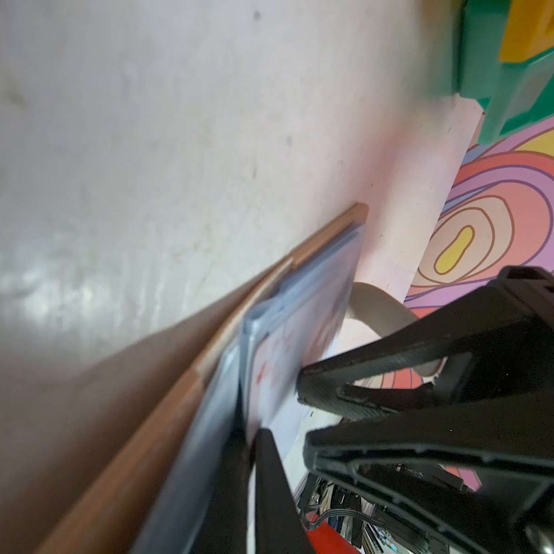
[request] State the up/down offset of the yellow bin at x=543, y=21 from the gripper's pointing line in the gripper frame.
[reply] up by 11.1 centimeters
[request] Forward gap along the gripper's axis between gripper tips and the yellow bin?
[reply] 6.2 centimeters
[request] Give me the side offset to the yellow bin, measured from the fingertips.
[reply] right by 9.6 centimeters
